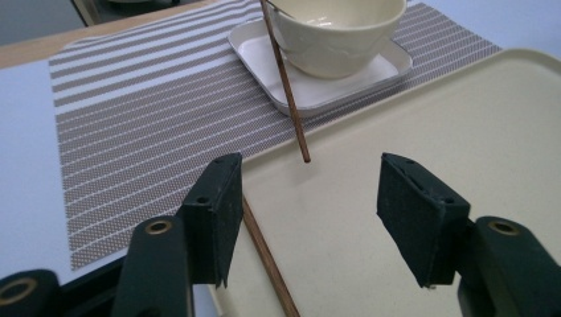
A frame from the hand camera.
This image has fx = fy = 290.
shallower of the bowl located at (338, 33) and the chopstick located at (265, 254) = chopstick
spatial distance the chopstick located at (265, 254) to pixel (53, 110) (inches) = 9
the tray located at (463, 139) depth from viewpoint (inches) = 9
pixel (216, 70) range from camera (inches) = 11
